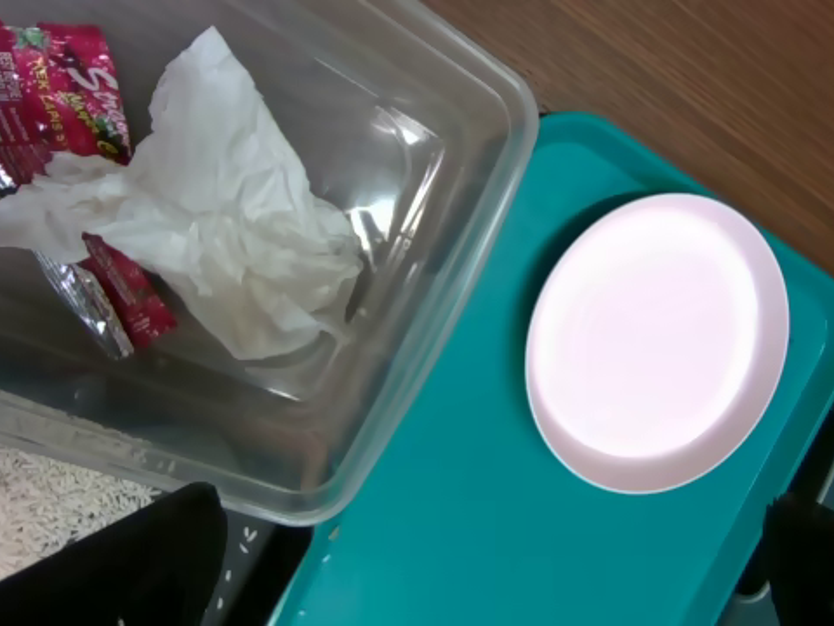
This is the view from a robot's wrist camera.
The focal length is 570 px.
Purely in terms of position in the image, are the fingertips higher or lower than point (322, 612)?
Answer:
Higher.
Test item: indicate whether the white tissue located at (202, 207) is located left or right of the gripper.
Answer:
Left.
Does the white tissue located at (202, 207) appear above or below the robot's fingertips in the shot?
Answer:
Above.
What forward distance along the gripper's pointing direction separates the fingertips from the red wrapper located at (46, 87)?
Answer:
16.9 cm.
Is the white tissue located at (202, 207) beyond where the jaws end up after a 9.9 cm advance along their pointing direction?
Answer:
Yes.
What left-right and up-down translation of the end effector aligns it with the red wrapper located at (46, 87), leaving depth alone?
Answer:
18.0 cm left, 5.5 cm up.
